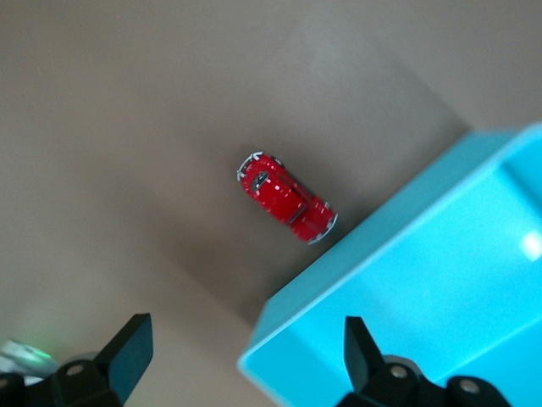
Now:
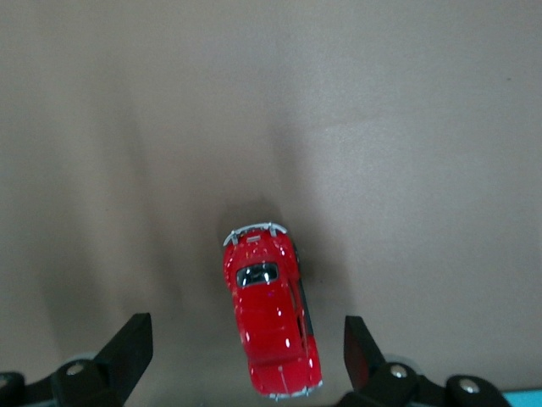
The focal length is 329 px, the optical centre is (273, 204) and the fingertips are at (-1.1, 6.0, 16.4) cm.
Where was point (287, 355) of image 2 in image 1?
[302, 210]
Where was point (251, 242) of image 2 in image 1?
[249, 169]
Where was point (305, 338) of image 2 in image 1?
[305, 197]
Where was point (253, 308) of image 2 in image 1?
[268, 199]
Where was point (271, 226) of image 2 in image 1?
[253, 155]
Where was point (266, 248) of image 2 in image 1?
[258, 168]
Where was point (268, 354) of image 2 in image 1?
[291, 216]
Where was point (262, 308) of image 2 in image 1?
[273, 196]
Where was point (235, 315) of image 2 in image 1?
[261, 206]
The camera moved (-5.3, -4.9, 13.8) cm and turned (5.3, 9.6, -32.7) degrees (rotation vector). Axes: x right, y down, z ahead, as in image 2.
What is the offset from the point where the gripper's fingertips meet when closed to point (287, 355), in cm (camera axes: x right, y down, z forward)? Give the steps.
In image 1: (302, 210)
Lens distortion: small
Corrected for the turn = (302, 210) rotated by (-5.3, -9.6, 32.7) degrees = (233, 238)
Shift in y = 238 − 355 = -117 px
Pixels from centre = 238 − 204 = 34 px
Depth = (focal length × move down − pixels from centre × move ahead) / shift = (329 × (-4.9) − 34 × 13.8) / (-117) = (-1612.1 − 469.2) / (-117) = -2081.3 / (-117) = 17.8 cm
Right of the camera = (x − centre x) × depth / focal length = (287 − 273) × 17.8 / 329 = 0.8 cm
Down from the camera = (y − centre y) × depth / focal length = (355 − 204) × 17.8 / 329 = 8.2 cm
From the fingertips = (right, down, depth) − fingertips = (0.8, 8.2, 17.8) − (-1.1, 6.0, 16.4) = (1.9, 2.2, 1.4) cm
If I closed now, would that point be between the fingertips? no
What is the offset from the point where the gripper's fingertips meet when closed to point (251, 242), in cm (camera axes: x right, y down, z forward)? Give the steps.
In image 1: (249, 169)
Lens distortion: small
Corrected for the turn = (249, 169) rotated by (-5.3, -9.6, 32.7) degrees = (211, 175)
Shift in y = 175 − 242 = -67 px
Pixels from centre = 175 − 204 = -29 px
Depth = (focal length × move down − pixels from centre × move ahead) / shift = (329 × (-4.9) − (-29) × 13.8) / (-67) = (-1612.1 − (-400.2)) / (-67) = -1211.9 / (-67) = 18.1 cm
Right of the camera = (x − centre x) × depth / focal length = (251 − 273) × 18.1 / 329 = -1.2 cm
Down from the camera = (y − centre y) × depth / focal length = (242 − 204) × 18.1 / 329 = 2.1 cm
From the fingertips = (right, down, depth) − fingertips = (-1.2, 2.1, 18.1) − (-1.1, 6.0, 16.4) = (-0.1, -3.9, 1.7) cm
If I closed now, would that point be between the fingertips? no
